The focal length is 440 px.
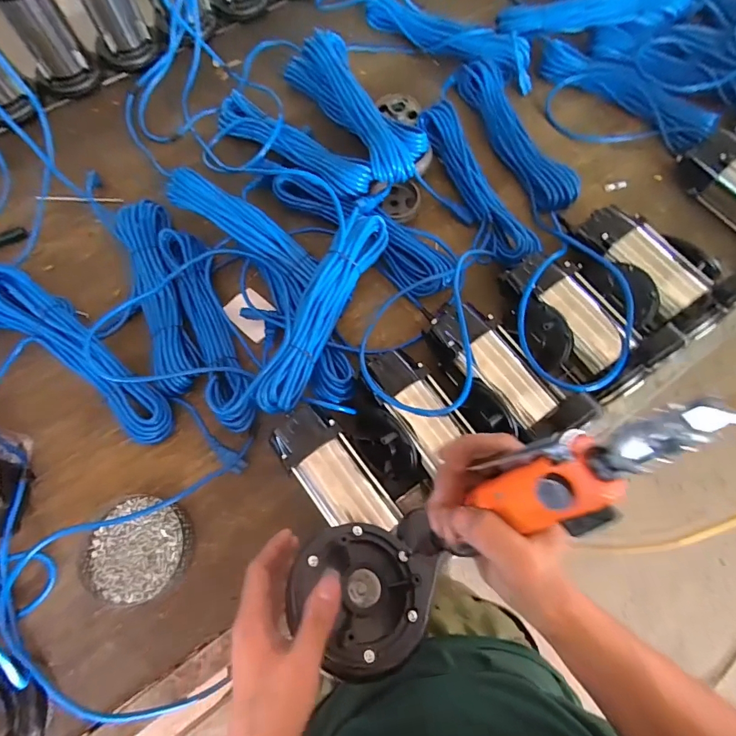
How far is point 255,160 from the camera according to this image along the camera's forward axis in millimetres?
777

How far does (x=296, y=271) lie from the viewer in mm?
670

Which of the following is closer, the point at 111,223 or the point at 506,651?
the point at 506,651

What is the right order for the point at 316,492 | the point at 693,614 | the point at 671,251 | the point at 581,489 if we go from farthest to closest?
the point at 693,614
the point at 671,251
the point at 316,492
the point at 581,489

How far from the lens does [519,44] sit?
0.851 meters

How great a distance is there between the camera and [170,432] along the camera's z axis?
63.1 centimetres

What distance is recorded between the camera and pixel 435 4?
3.344 feet

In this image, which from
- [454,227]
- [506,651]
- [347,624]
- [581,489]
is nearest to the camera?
[581,489]

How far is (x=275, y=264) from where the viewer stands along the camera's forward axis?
0.674 metres

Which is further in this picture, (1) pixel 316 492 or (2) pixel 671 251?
(2) pixel 671 251

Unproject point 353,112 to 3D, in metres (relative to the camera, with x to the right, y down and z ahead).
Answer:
(-0.025, -0.446, 0.764)

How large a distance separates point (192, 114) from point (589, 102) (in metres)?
0.793

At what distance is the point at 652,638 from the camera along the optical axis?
133.4cm

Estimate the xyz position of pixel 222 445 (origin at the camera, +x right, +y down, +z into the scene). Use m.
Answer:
(-0.210, 0.112, 0.630)

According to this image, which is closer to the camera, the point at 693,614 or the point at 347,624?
the point at 347,624

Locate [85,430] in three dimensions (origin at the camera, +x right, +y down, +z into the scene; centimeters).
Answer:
(-41.9, 9.3, 64.8)

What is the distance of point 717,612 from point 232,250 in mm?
1724

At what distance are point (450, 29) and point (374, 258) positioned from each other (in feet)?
1.884

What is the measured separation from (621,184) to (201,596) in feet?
3.172

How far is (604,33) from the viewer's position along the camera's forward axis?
0.885 metres

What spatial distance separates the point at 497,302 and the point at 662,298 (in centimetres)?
23.2

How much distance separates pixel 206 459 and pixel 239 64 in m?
0.812

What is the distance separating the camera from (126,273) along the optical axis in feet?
2.507
